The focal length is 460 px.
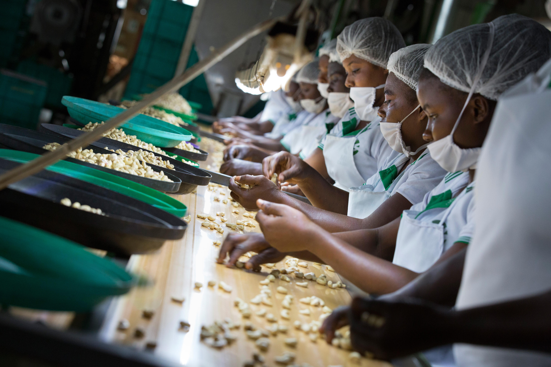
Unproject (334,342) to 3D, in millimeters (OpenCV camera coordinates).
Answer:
(130, 350, 1006)

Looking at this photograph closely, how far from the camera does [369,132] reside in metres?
2.56

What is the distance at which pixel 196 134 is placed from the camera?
335 cm

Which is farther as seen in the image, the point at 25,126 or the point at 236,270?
the point at 25,126

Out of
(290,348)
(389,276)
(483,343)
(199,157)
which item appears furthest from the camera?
(199,157)

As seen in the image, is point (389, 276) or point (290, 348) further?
point (389, 276)

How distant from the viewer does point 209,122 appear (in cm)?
564

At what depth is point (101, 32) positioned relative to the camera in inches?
248

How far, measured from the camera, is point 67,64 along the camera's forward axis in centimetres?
645

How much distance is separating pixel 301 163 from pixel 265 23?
1.22 m

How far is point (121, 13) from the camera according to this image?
6.39 metres

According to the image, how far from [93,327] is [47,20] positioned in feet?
20.5

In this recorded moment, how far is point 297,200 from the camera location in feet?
6.24

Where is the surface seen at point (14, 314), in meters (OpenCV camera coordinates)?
(-0.42, 0.21, 0.74)

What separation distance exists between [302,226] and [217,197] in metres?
0.84

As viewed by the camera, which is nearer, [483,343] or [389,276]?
[483,343]

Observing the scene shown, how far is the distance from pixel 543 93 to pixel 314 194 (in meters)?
1.51

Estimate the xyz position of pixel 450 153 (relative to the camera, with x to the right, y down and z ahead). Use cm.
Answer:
(52, -9, 135)

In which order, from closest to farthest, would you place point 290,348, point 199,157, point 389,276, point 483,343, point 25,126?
point 483,343 < point 290,348 < point 389,276 < point 199,157 < point 25,126

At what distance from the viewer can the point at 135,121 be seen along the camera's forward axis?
2363mm

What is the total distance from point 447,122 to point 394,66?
0.64m

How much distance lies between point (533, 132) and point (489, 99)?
0.55m

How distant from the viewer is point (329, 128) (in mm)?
3307
